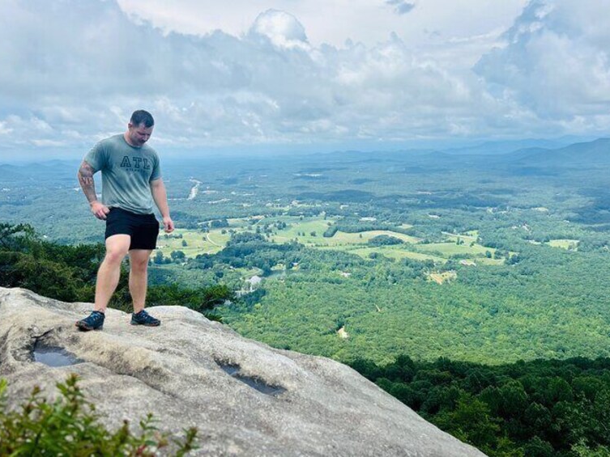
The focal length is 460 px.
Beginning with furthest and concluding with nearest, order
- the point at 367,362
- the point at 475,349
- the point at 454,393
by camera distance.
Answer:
1. the point at 475,349
2. the point at 367,362
3. the point at 454,393

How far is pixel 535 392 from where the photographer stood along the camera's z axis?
83.9 ft

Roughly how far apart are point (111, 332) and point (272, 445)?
3771 millimetres

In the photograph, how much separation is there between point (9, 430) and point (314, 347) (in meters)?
71.7

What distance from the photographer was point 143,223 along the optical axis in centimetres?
750

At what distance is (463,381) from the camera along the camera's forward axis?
107 ft

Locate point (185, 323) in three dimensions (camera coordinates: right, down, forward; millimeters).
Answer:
(-2318, 1846, 8829)

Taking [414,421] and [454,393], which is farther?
[454,393]

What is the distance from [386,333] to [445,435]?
7519cm

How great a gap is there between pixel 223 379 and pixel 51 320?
10.4ft

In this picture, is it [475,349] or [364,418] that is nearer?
[364,418]

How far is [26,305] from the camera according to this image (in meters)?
8.16

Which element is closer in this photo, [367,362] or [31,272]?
[31,272]

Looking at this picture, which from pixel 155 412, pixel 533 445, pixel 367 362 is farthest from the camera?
pixel 367 362

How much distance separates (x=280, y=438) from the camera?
4991mm

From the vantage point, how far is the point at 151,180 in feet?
26.3

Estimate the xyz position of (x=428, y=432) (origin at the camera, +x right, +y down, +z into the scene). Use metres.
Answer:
(1.92, 3.16, 7.18)

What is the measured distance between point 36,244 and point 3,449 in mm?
27256

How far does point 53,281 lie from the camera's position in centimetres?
2135

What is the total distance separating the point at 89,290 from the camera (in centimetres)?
2038

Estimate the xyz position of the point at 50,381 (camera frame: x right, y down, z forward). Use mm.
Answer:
(-2521, 1517, 4499)

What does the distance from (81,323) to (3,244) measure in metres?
23.6

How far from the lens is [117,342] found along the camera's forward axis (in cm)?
638
